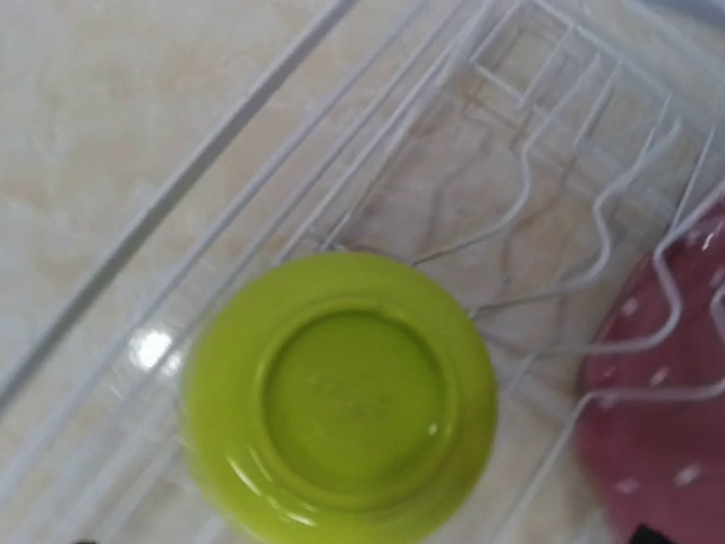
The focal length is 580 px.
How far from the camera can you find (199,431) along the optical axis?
0.159 m

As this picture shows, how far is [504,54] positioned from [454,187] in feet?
0.282

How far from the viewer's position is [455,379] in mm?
162

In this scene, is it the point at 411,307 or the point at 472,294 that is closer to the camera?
the point at 411,307

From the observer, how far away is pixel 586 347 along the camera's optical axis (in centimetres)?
25.2

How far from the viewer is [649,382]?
19.9cm

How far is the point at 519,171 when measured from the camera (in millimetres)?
271

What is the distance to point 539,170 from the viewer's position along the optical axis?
0.896 ft

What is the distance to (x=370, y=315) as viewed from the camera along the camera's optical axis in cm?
16.5

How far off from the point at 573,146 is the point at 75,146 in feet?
0.794

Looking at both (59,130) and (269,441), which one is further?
(59,130)

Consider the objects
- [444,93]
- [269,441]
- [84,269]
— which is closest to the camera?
[269,441]

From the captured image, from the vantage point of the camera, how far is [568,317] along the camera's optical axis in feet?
0.837

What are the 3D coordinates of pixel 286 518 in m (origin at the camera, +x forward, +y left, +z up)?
(0.151, 0.019, -0.068)

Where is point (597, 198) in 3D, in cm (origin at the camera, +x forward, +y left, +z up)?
(27.4, -12.0, 3.6)

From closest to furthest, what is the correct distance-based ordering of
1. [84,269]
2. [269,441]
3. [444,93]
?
[269,441] → [84,269] → [444,93]

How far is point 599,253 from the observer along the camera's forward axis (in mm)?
266

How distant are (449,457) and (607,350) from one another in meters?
0.109

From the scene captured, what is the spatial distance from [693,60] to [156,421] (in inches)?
13.87

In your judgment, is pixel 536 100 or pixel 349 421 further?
pixel 536 100

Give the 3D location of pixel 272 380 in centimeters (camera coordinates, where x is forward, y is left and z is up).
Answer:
(15.6, 2.3, -3.0)

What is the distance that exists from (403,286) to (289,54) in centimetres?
15.8

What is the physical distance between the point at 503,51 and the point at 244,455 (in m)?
0.242
